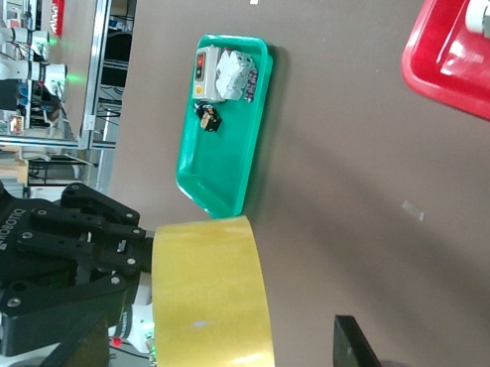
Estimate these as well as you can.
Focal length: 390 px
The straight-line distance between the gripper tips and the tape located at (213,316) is 13 millimeters.
